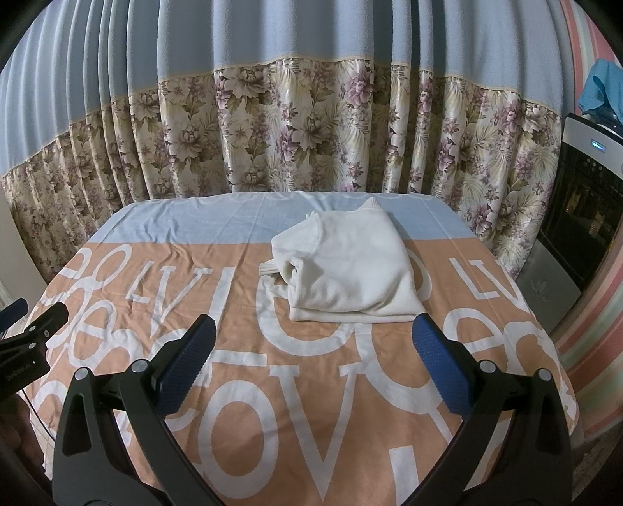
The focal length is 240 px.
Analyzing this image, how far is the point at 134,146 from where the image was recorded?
0.713m

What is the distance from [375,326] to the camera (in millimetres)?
308

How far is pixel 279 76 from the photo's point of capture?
0.602 m

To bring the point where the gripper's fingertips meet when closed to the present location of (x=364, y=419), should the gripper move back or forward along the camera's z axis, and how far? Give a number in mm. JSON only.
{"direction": "forward", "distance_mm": 74}

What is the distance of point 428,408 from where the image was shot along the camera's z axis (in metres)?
0.203

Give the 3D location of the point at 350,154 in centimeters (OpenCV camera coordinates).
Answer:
(12.7, -30.8, 74.0)

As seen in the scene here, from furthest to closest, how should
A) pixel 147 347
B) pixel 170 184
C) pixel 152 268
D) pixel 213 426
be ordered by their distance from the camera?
pixel 170 184
pixel 152 268
pixel 147 347
pixel 213 426

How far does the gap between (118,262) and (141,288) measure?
139mm

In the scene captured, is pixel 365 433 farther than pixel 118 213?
No

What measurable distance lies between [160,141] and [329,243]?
2.826 ft

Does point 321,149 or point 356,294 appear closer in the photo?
point 356,294

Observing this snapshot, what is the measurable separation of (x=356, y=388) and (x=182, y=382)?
0.721 ft

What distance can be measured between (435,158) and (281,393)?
853mm

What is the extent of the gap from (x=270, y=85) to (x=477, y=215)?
2.859 ft

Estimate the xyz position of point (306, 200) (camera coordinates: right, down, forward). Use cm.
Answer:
(-1.4, -12.5, 61.6)

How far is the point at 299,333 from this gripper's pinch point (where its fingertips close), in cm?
18.9

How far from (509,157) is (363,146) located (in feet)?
1.675

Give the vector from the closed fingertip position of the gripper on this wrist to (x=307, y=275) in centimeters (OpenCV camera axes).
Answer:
(-0.7, -0.3, 17.1)

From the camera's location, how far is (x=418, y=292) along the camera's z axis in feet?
1.162

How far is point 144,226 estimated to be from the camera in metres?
0.530

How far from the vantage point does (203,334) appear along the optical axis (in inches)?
3.78

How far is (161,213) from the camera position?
582mm

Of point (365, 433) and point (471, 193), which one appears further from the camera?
point (471, 193)

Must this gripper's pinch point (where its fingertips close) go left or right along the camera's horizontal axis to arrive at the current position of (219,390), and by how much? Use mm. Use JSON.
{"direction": "left", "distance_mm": 108}

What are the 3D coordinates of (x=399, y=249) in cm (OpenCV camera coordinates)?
(13.7, 0.1, 35.9)

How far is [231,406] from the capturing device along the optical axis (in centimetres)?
21.4

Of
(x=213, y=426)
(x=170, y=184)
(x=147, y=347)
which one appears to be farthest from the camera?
(x=170, y=184)
